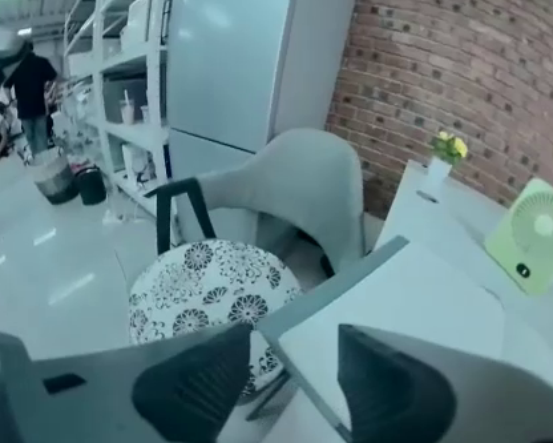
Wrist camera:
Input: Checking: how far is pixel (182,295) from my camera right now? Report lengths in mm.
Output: ~425 mm.
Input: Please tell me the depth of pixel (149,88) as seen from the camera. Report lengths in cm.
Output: ~67.3 cm.
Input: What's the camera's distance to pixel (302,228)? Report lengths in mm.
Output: ~585 mm.
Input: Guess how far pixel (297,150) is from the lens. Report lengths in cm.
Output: ~52.8 cm.
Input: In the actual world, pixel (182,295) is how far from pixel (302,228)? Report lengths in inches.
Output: ~14.3 in.
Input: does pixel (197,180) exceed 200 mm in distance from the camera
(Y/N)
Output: Y.
